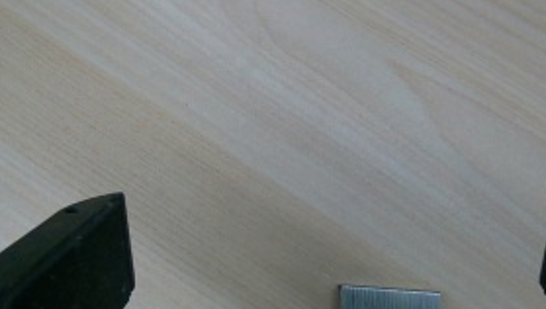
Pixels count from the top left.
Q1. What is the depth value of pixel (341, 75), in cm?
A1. 17.5

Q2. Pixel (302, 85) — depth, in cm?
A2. 17.4

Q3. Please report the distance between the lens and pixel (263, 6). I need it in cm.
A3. 18.4

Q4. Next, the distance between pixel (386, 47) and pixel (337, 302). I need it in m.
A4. 0.104

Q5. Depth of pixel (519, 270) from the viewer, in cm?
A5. 15.2

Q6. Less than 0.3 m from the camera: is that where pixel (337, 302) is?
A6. Yes.

